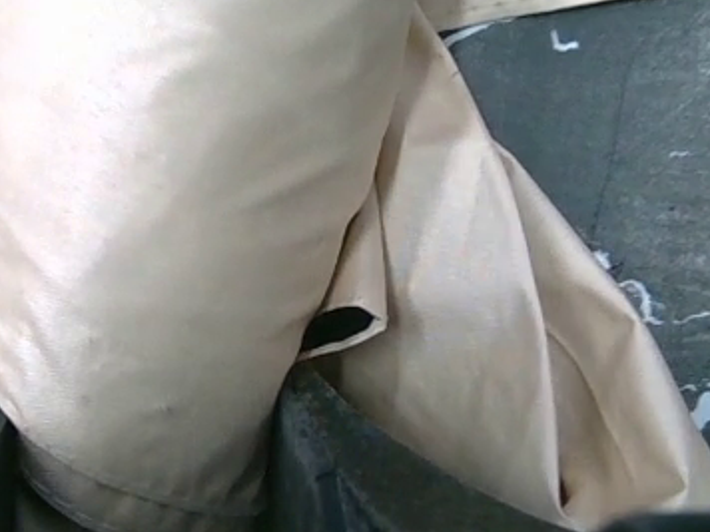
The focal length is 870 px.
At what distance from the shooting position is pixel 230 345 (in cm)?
11.2

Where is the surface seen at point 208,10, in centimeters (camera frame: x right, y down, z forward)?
(-1.7, -3.0, 9.9)

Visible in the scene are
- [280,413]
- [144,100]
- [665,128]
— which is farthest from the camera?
[665,128]

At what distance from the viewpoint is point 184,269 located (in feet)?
0.347

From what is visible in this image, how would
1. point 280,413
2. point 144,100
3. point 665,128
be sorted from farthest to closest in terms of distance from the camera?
point 665,128 → point 280,413 → point 144,100

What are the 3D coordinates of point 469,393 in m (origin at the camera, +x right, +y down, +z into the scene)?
(0.015, 0.018, 0.129)

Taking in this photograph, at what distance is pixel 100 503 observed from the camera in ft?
0.361

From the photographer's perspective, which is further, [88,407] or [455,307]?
[455,307]

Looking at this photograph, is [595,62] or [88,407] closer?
[88,407]

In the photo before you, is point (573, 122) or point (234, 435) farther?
point (573, 122)

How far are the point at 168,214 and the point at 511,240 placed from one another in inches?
1.98

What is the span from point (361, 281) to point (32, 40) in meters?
0.056

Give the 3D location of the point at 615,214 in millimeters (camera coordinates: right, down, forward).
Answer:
(40, -8, 147)

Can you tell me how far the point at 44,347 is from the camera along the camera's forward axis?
10.4cm

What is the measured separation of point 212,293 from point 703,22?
88mm

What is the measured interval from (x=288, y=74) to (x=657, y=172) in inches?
2.68

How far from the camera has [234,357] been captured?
11.3 centimetres

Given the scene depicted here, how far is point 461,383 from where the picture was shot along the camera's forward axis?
129 mm

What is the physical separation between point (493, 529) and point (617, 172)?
8.3cm

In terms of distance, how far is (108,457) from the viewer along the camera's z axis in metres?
0.108

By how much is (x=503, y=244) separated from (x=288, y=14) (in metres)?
0.046

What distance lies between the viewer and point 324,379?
127 mm

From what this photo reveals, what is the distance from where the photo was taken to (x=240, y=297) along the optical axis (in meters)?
0.111
